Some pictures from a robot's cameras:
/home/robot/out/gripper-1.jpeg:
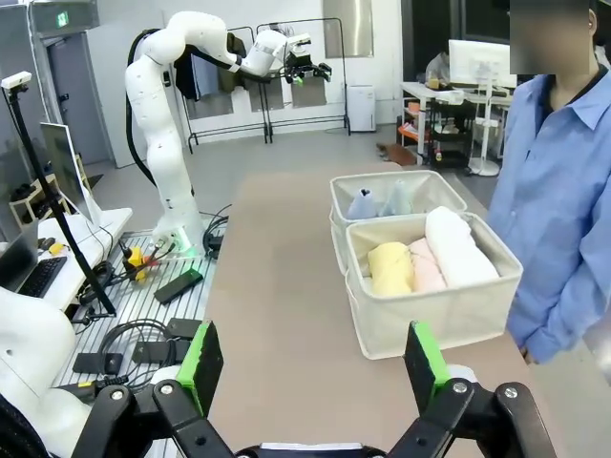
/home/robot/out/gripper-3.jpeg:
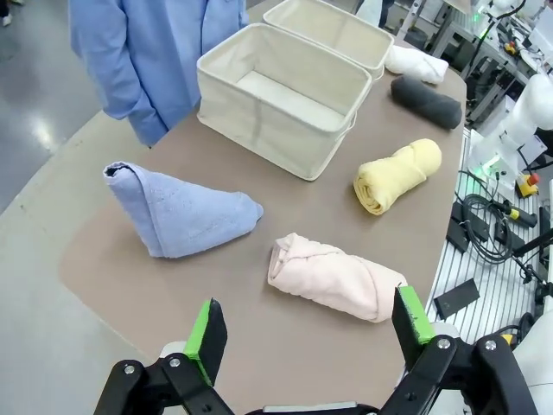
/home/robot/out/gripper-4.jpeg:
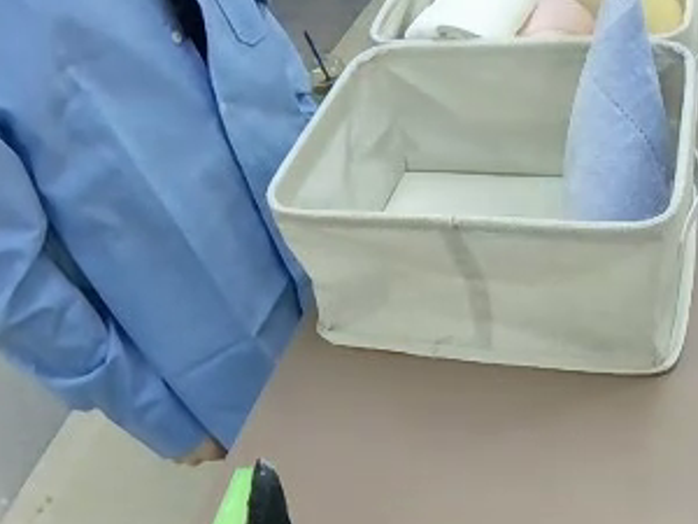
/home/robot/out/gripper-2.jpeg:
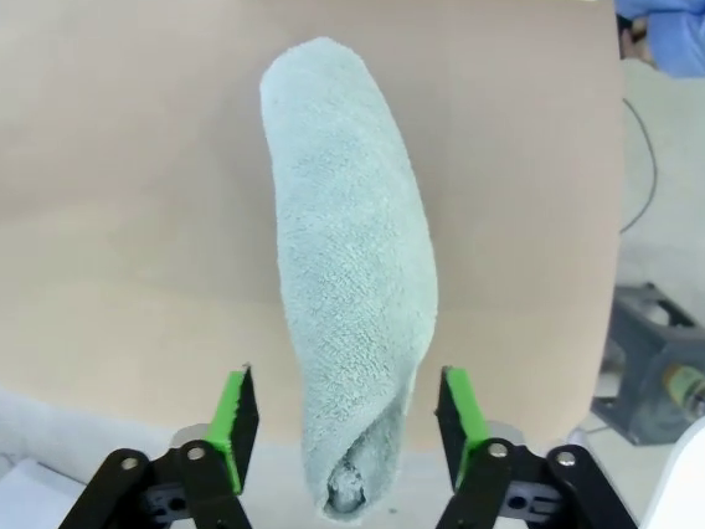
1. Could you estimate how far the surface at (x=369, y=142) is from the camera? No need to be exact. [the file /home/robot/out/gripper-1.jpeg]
408 cm.
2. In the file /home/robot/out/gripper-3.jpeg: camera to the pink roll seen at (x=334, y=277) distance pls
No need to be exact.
43 cm.
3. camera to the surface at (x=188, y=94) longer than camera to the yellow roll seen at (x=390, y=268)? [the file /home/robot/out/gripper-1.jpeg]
Yes.
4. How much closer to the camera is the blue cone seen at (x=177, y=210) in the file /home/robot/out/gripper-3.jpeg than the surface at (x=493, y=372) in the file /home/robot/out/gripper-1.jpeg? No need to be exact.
12 cm.
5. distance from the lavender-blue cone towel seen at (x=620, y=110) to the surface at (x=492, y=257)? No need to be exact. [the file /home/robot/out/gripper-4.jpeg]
15 cm.
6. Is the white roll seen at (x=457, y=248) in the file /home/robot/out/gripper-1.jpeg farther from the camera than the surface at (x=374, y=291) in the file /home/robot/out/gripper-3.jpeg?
Yes.
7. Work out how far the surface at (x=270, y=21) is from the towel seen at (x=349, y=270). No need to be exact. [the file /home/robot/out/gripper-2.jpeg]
22 cm.
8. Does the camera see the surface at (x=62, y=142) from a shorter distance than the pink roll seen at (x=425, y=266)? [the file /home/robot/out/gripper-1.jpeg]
No.
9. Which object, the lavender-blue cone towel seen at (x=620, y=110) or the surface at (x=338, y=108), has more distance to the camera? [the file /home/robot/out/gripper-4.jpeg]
The surface at (x=338, y=108).
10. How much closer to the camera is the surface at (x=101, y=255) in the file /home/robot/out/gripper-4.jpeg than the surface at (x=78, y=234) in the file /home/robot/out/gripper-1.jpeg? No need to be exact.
53 cm.
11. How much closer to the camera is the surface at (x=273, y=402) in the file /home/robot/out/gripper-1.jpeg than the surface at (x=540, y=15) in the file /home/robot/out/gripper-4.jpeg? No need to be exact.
28 cm.
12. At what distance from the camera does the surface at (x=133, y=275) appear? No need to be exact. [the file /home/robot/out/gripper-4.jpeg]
59 cm.
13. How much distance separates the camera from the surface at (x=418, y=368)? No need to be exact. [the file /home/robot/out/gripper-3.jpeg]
8 cm.
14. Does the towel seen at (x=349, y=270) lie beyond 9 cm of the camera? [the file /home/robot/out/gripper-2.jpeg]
Yes.
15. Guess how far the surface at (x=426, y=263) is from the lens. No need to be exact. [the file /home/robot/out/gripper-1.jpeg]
64 cm.
